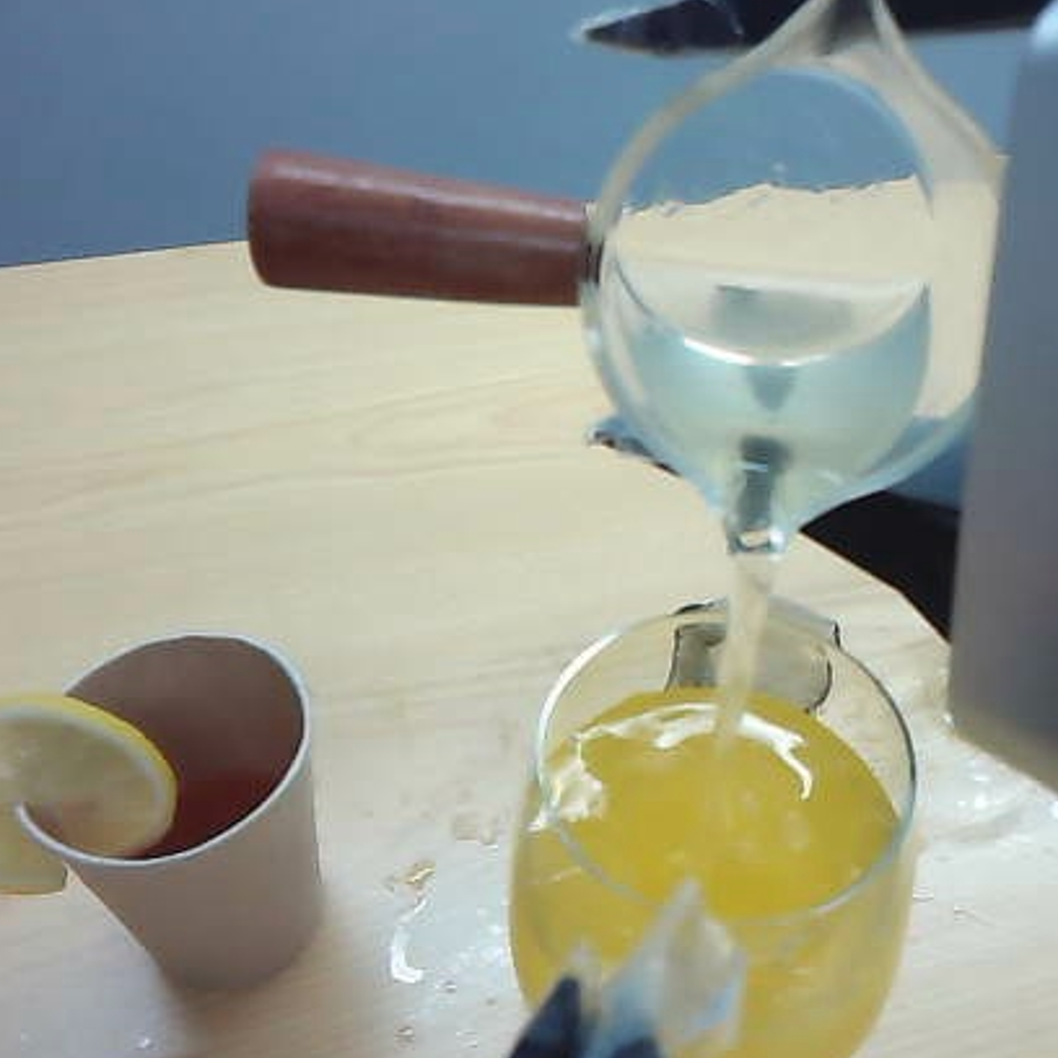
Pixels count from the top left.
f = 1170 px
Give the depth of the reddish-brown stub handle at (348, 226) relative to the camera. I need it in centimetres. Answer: 16.2 centimetres.
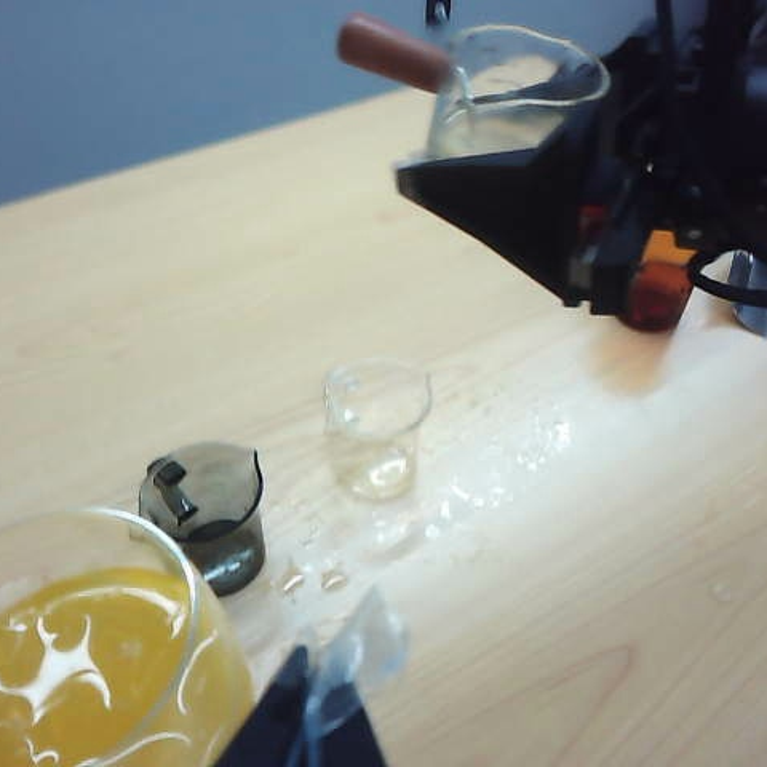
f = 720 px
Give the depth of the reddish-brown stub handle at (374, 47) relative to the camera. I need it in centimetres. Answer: 27.8 centimetres.
